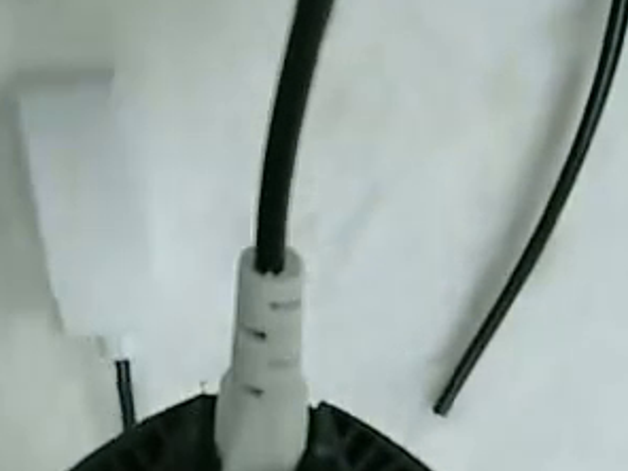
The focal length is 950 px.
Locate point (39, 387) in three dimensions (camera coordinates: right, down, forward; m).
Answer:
(-0.060, 0.033, 0.207)

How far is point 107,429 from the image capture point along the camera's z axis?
209 mm

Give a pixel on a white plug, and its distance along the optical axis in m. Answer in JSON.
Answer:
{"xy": [266, 338], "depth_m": 0.113}

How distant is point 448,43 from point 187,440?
4.51 inches

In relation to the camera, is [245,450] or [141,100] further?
[141,100]

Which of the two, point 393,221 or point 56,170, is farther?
point 393,221

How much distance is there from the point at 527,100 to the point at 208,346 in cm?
8.6

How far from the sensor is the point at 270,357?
0.114 m

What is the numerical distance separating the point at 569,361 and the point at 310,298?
6.0cm

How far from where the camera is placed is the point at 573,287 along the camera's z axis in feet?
0.693

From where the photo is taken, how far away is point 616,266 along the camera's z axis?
211 millimetres

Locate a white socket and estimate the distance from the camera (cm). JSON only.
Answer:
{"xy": [77, 211], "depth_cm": 18.2}

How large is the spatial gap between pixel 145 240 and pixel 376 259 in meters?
0.052

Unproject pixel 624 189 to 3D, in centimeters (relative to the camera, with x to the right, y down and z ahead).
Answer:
(6.7, -1.0, 20.9)

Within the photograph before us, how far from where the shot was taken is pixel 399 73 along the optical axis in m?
0.203

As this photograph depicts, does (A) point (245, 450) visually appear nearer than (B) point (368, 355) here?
Yes

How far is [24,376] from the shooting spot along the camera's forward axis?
8.13 inches

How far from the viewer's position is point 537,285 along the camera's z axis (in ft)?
0.691

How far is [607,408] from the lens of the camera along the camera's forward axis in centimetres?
21.5
